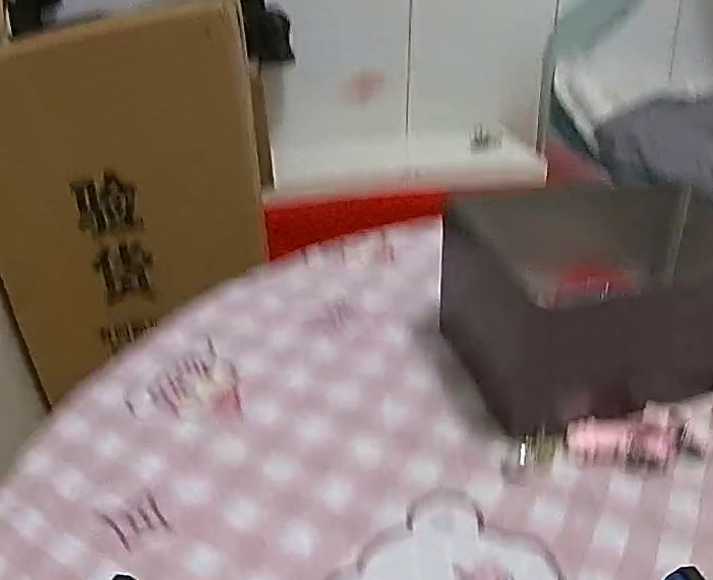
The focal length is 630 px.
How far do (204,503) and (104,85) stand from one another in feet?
2.481

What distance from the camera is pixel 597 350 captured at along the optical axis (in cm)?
21.6

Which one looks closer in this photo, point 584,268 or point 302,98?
point 584,268

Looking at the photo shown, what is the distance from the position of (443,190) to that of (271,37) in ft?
1.662

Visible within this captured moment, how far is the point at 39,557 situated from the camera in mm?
194

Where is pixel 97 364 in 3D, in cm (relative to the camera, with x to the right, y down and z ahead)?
(-45.3, 11.5, 102.7)

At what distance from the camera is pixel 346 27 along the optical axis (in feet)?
4.882

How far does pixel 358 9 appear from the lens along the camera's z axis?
146.5 cm

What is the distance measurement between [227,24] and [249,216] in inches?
11.92

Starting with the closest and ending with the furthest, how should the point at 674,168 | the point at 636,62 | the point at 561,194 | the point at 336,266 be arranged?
the point at 561,194, the point at 336,266, the point at 674,168, the point at 636,62

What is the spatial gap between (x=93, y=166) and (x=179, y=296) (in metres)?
0.261

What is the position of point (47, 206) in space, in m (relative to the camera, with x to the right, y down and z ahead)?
(-0.471, -0.144, 0.879)

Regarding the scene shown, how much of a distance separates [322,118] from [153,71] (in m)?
0.819

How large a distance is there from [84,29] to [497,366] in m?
0.798

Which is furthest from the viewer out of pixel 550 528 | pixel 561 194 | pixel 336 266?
pixel 336 266

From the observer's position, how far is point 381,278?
1.138 feet

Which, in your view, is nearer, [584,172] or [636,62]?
[584,172]

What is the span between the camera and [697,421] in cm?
23.8

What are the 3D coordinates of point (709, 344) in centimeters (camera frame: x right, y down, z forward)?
(14.6, 1.8, 23.1)

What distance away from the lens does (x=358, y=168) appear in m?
1.415

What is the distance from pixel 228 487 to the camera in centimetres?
22.2

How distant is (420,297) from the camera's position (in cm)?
32.9

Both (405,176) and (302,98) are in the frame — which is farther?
(302,98)
